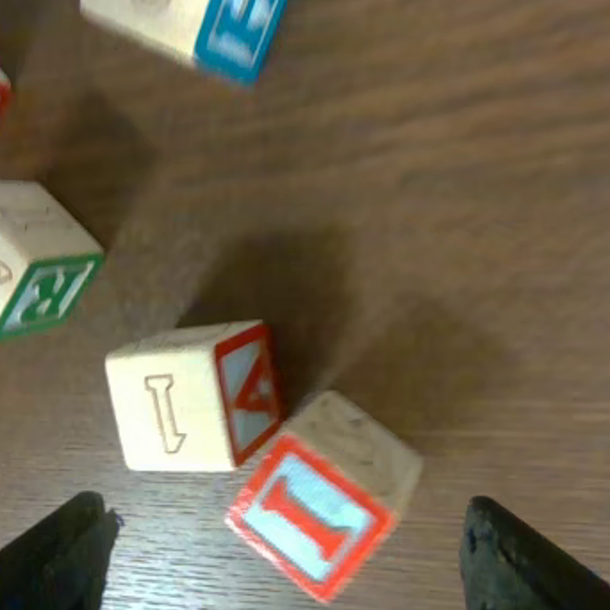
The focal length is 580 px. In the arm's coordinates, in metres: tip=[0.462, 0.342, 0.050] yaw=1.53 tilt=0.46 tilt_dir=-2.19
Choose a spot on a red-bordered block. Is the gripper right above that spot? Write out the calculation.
Red-bordered block: pixel (309, 519)
Spot straight below the gripper: (341, 446)
Error right in the picture ≈ -0.005 m
Error up in the picture ≈ -0.015 m
Picture right, in the arm's axes = (cos(yaw), sin(yaw)) = (cos(1.53), sin(1.53)) = (0.041, 0.999)
Picture up, in the arm's axes = (-sin(yaw), cos(yaw)) = (-0.999, 0.041)
Move = error right * picture right + error up * picture up = -0.005 * (0.041, 0.999) + (-0.015) * (-0.999, 0.041) = (0.015, -0.006) m
Goal = tip + move = (0.462, 0.342) + (0.015, -0.006) = (0.477, 0.336) m
Length of the move = sqrt(0.015^2 + (-0.006)^2) = 0.016 m
Lined up (within 0.02 m)? 0.016 < 0.02, so yes
